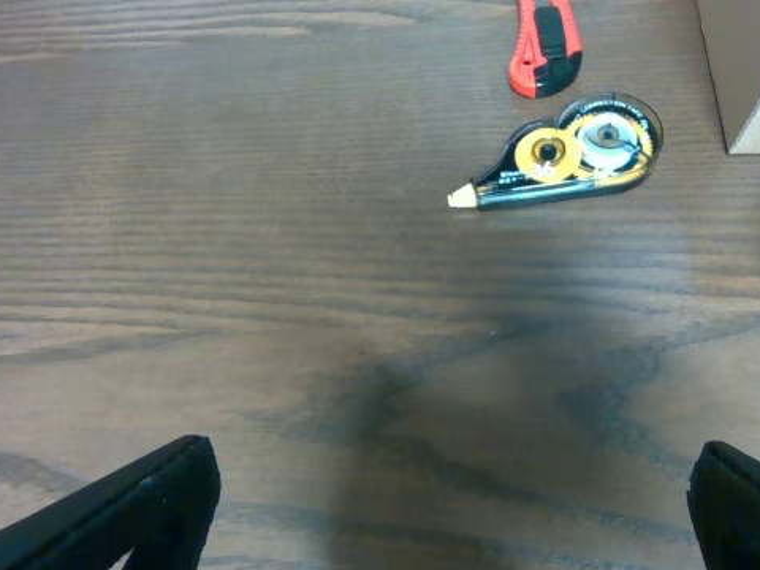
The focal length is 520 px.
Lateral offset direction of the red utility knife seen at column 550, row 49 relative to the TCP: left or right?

right

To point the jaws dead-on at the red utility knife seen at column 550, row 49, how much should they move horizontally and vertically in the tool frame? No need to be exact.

right by 5cm, up by 6cm

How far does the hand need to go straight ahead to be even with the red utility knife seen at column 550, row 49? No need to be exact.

around 22cm

